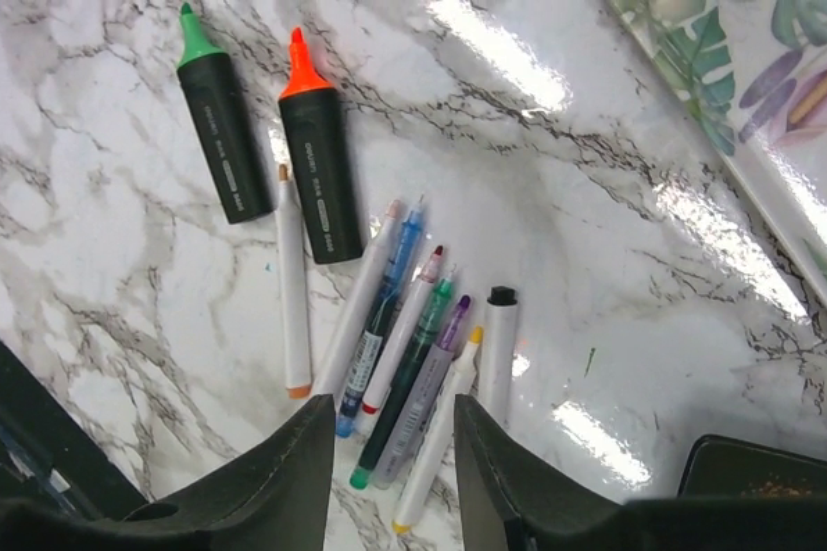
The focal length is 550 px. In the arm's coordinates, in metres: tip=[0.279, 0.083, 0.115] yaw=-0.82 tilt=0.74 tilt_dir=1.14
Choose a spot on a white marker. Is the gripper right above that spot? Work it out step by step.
White marker: at (462, 371)
Going straight down, the gripper lands at: (473, 339)
Offset right in the picture ≈ -0.005 m
Offset up in the picture ≈ -0.014 m
Picture right, in the arm's axes = (cos(yaw), sin(yaw)) = (cos(-0.82), sin(-0.82)) = (0.682, -0.731)
Picture up, in the arm's axes = (-sin(yaw), cos(yaw)) = (0.731, 0.682)
Move = offset right × picture right + offset up × picture up = -0.005 × (0.682, -0.731) + (-0.014) × (0.731, 0.682) = (-0.014, -0.006) m
Target = tip + move = (0.279, 0.083) + (-0.014, -0.006) = (0.265, 0.077) m
Distance to move = √((-0.014)² + (-0.006)²) = 0.015 m
Lined up (within 0.02 m)? 0.015 < 0.02, so yes
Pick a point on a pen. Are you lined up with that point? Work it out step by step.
Pen: at (429, 325)
Going straight down, the gripper lands at: (473, 339)
Offset right in the picture ≈ -0.020 m
Offset up in the picture ≈ 0.006 m
Picture right, in the arm's axes = (cos(yaw), sin(yaw)) = (cos(-0.82), sin(-0.82)) = (0.682, -0.731)
Picture up, in the arm's axes = (-sin(yaw), cos(yaw)) = (0.731, 0.682)
Move = offset right × picture right + offset up × picture up = -0.020 × (0.682, -0.731) + 0.006 × (0.731, 0.682) = (-0.009, 0.019) m
Target = tip + move = (0.279, 0.083) + (-0.009, 0.019) = (0.270, 0.102) m
Distance to move = √((-0.009)² + 0.019²) = 0.021 m
Lined up (within 0.02 m)? 0.021 ≥ 0.02, so no
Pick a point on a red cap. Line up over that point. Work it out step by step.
Red cap: at (305, 79)
Going straight down, the gripper lands at: (473, 339)
Offset right in the picture ≈ -0.070 m
Offset up in the picture ≈ 0.111 m
Picture right, in the arm's axes = (cos(yaw), sin(yaw)) = (cos(-0.82), sin(-0.82)) = (0.682, -0.731)
Picture up, in the arm's axes = (-sin(yaw), cos(yaw)) = (0.731, 0.682)
Move = offset right × picture right + offset up × picture up = -0.070 × (0.682, -0.731) + 0.111 × (0.731, 0.682) = (0.033, 0.127) m
Target = tip + move = (0.279, 0.083) + (0.033, 0.127) = (0.312, 0.210) m
Distance to move = √(0.033² + 0.127²) = 0.131 m
Already lined up (within 0.02 m)? 0.131 ≥ 0.02, so no
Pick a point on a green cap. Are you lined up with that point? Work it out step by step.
Green cap: at (197, 47)
Going straight down, the gripper lands at: (473, 339)
Offset right in the picture ≈ -0.124 m
Offset up in the picture ≈ 0.129 m
Picture right, in the arm's axes = (cos(yaw), sin(yaw)) = (cos(-0.82), sin(-0.82)) = (0.682, -0.731)
Picture up, in the arm's axes = (-sin(yaw), cos(yaw)) = (0.731, 0.682)
Move = offset right × picture right + offset up × picture up = -0.124 × (0.682, -0.731) + 0.129 × (0.731, 0.682) = (0.010, 0.179) m
Target = tip + move = (0.279, 0.083) + (0.010, 0.179) = (0.289, 0.262) m
Distance to move = √(0.010² + 0.179²) = 0.179 m
Lined up (within 0.02 m)? 0.179 ≥ 0.02, so no
